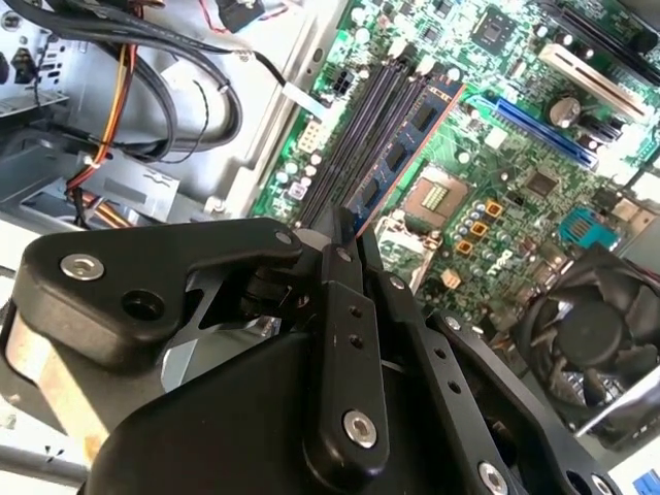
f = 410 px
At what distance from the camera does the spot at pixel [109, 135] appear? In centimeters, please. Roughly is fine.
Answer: Looks like 23 cm.
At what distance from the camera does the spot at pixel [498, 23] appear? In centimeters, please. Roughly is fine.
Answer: Looks like 26 cm.
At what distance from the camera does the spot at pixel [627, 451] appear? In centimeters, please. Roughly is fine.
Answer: Looks like 22 cm.
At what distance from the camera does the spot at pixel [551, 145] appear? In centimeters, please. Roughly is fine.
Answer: Looks like 29 cm.
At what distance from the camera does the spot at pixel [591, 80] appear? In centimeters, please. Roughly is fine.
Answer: Looks like 26 cm.
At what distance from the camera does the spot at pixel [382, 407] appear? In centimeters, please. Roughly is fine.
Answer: Looks like 7 cm.
